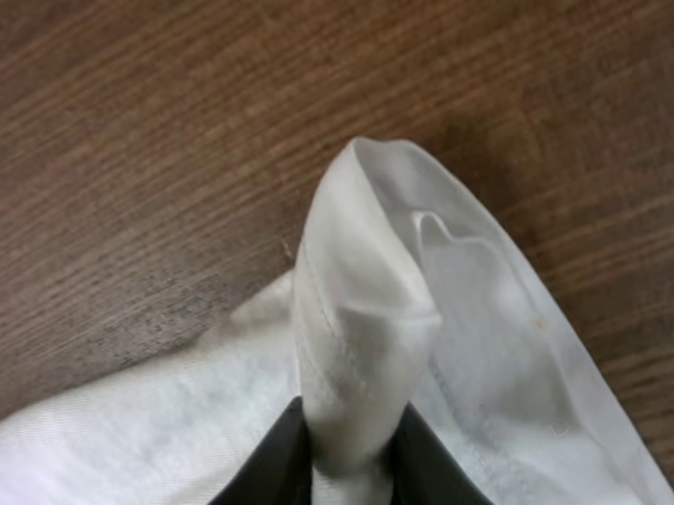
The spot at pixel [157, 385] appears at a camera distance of 12 cm.
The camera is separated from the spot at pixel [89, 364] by 13 cm.
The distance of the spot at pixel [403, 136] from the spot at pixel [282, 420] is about 6 cm.
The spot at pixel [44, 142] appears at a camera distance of 13 cm.
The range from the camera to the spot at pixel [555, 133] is 9 cm.
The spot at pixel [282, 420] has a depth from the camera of 8 cm.
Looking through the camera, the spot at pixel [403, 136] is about 10 cm away.
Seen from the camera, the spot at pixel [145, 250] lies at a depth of 12 cm.
